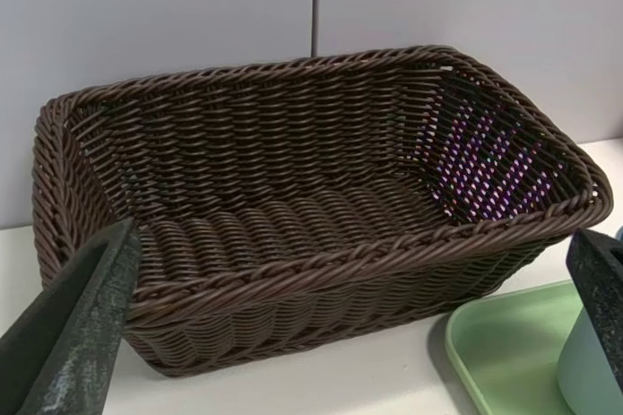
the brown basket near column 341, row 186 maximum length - 29.3 centimeters
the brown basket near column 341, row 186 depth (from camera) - 45.0 centimeters
